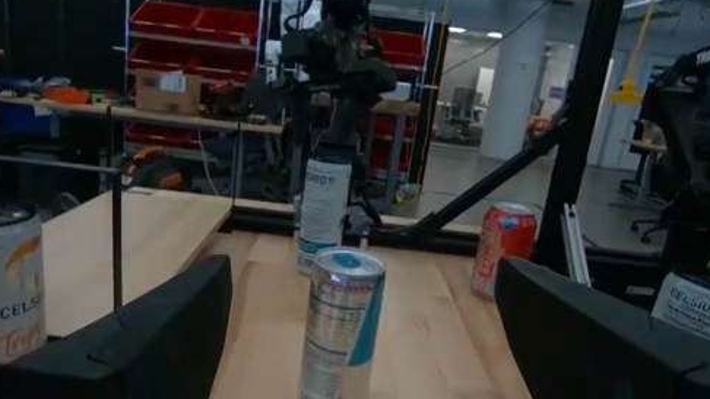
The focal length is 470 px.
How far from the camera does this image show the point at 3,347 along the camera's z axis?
273 millimetres

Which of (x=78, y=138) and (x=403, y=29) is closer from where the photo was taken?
(x=78, y=138)

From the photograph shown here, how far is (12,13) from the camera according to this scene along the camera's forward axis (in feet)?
11.084

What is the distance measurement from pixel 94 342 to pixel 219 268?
0.035 m

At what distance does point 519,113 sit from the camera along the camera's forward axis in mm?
4593

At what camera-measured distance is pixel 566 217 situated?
75.8cm

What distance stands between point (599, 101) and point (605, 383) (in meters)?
0.753

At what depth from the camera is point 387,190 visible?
344.1cm

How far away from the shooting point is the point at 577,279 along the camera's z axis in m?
0.709

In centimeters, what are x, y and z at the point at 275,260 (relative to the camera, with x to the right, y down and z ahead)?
(-11.1, 8.5, 65.5)

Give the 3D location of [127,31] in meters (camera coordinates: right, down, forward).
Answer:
(-1.655, -1.224, 3.355)

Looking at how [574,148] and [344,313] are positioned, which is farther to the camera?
[574,148]

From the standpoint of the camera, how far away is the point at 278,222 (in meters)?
0.771

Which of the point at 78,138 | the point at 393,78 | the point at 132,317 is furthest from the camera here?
the point at 78,138

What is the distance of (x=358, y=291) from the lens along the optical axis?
316 millimetres

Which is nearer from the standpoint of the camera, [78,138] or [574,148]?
[574,148]

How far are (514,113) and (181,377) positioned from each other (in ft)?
15.922

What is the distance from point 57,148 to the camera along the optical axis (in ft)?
9.520

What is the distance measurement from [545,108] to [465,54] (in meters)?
0.949

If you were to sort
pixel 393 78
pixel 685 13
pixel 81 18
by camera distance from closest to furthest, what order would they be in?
pixel 393 78 → pixel 81 18 → pixel 685 13

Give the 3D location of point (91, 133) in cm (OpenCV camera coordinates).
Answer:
(-175.8, -43.8, 305.9)

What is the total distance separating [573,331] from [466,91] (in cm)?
475.4

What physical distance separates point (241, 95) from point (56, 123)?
1.216 m
